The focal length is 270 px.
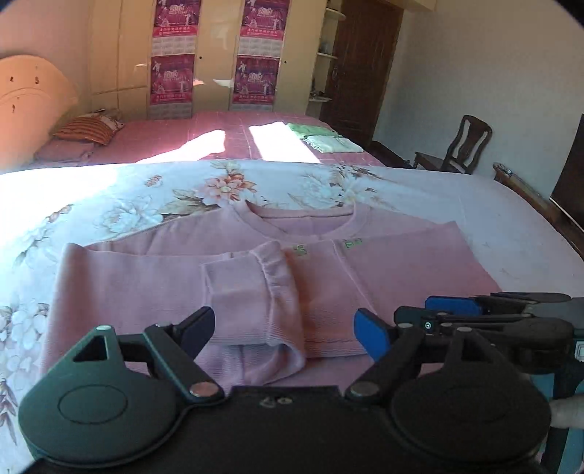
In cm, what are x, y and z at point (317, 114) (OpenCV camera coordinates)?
(36.0, -150.2, 280.7)

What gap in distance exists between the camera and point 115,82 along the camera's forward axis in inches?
64.99

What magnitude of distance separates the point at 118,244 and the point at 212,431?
0.279m

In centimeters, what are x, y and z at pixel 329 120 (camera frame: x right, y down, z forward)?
(51.6, -151.3, 297.8)

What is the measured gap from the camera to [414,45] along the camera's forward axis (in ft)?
7.516

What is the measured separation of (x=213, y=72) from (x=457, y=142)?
235.3cm

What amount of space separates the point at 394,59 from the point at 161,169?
3.591 m

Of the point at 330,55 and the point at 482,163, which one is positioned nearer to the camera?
the point at 482,163

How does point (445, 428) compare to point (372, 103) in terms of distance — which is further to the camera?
point (372, 103)

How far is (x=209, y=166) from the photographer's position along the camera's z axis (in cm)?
43.1

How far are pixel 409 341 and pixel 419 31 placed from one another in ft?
11.844

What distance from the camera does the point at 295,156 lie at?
1.168 m

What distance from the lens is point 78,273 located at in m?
0.209

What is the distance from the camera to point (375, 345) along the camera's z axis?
11.1cm

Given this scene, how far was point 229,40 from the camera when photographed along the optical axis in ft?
5.787

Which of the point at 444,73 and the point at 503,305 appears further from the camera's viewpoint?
the point at 444,73

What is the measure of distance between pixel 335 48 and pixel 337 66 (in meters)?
0.230

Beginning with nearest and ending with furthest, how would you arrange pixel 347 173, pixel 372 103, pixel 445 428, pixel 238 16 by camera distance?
pixel 445 428 < pixel 347 173 < pixel 238 16 < pixel 372 103

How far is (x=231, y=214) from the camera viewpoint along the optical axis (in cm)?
33.2

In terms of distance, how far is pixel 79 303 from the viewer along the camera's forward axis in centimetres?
19.0

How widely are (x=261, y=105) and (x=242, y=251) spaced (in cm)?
238.6

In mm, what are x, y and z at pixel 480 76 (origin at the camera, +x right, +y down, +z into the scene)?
(1813, -1597, 1650)

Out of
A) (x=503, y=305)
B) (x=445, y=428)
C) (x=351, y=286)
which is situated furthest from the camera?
(x=351, y=286)
